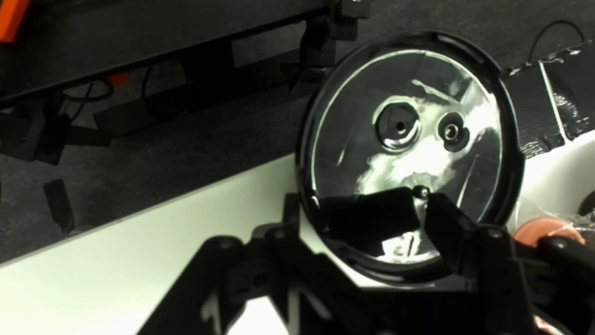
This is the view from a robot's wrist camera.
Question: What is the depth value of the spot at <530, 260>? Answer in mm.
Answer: 115 mm

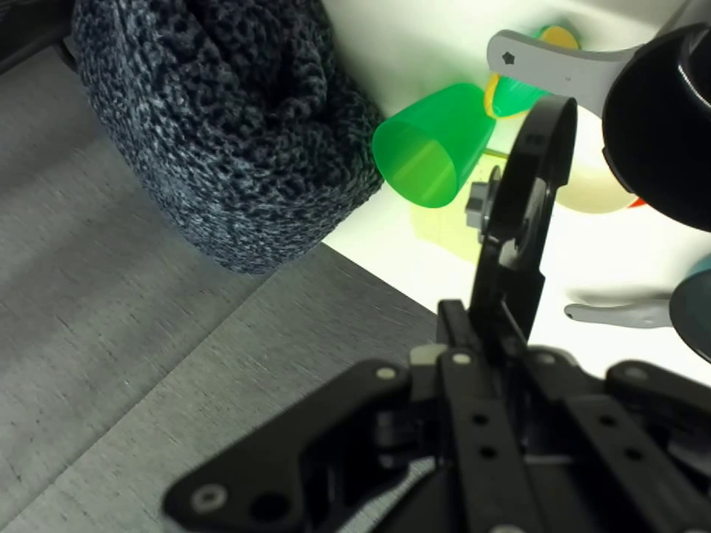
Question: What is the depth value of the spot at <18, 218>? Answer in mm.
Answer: 1159 mm

